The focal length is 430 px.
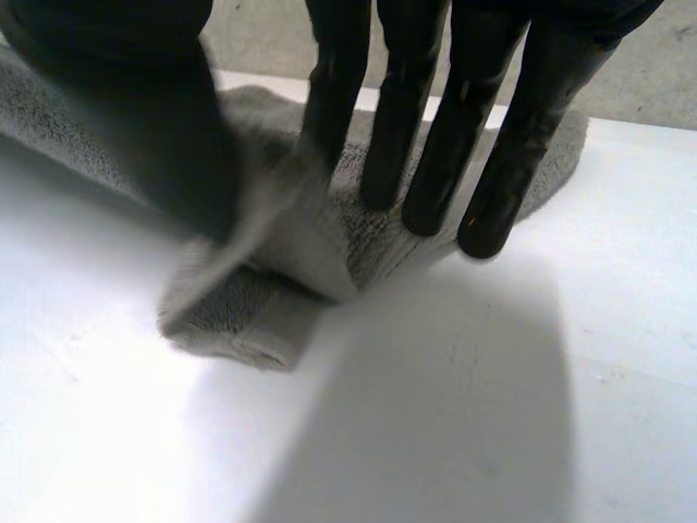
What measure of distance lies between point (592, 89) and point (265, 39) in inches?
19.55

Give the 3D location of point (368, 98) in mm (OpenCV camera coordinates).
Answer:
(33, -222, 597)

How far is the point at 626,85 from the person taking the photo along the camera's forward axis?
1.788 ft

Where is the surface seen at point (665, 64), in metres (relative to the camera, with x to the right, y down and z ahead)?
(0.394, -0.237, 0.522)

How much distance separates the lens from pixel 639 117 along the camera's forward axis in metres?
0.56

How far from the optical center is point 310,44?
674mm

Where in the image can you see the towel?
(261, 317)

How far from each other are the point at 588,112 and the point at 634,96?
5.3 cm

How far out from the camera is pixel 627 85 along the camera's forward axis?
1.787ft

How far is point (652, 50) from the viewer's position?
520mm

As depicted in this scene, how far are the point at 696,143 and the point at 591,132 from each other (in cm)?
11.6

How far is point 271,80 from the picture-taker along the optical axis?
701 millimetres

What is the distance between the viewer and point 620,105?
55.7 cm

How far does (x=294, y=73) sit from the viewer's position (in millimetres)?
704
